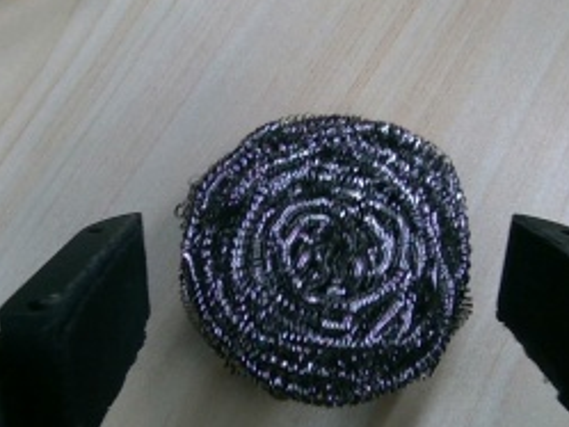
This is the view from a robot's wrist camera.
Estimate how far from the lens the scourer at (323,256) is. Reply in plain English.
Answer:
Depth: 0.088 m.
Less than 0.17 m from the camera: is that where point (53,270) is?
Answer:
yes
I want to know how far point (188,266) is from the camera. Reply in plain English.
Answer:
Estimated at 0.093 m.
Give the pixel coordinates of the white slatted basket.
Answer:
I can't answer that: there isn't a white slatted basket in the photo.
